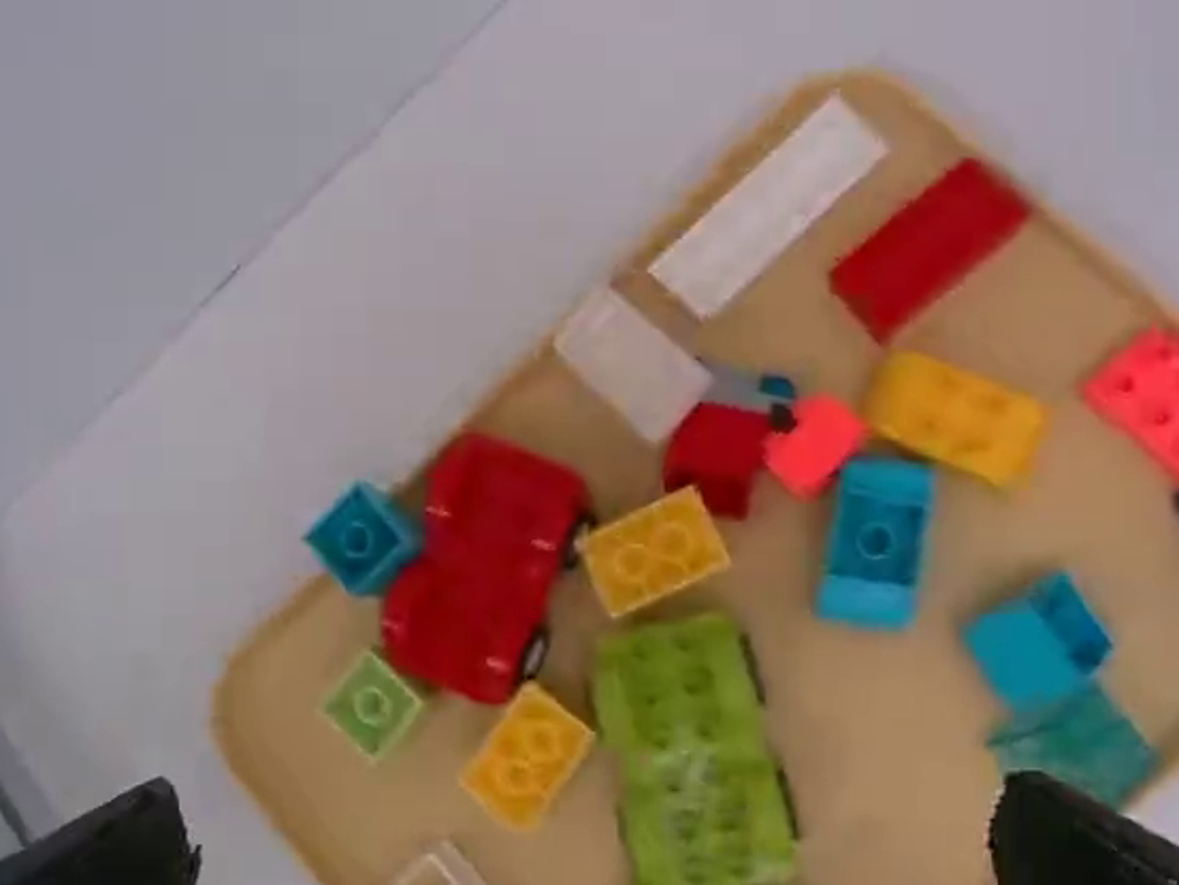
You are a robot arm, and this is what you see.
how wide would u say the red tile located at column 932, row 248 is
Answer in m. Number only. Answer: 0.033
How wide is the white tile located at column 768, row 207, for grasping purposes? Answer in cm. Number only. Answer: 3.2
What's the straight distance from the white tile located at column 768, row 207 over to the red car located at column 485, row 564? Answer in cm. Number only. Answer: 17.6
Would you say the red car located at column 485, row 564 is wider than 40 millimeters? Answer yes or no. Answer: yes
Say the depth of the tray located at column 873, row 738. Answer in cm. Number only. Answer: 30.7
